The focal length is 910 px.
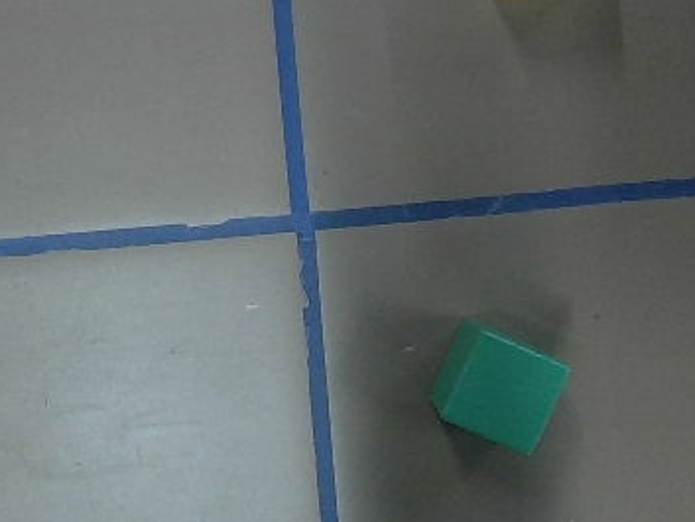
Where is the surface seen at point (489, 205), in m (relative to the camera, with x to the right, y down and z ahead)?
(0.076, -0.029, 0.498)

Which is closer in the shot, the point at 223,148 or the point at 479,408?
the point at 479,408

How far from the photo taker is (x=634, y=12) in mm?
496

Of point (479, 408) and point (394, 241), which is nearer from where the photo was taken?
point (479, 408)

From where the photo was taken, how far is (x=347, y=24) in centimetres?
48.8

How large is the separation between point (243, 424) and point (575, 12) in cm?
28.2

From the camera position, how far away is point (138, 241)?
0.49 m

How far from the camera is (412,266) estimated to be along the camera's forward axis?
0.50 metres

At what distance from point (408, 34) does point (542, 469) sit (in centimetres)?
24.7

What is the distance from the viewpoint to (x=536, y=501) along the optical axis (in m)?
0.51

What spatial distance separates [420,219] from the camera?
1.631 ft

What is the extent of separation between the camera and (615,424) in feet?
1.67

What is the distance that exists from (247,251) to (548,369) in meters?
0.17

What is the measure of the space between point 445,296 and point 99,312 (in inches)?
7.45

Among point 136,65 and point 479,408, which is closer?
point 479,408

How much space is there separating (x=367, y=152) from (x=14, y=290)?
20.6 cm

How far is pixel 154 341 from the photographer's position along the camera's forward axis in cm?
49.4

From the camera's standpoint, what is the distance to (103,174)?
1.598ft

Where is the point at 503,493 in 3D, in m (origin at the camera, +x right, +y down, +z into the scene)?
(0.086, 0.129, 0.509)

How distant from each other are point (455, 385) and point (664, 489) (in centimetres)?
15.0

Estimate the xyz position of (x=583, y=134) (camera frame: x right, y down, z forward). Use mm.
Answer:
(125, -66, 498)
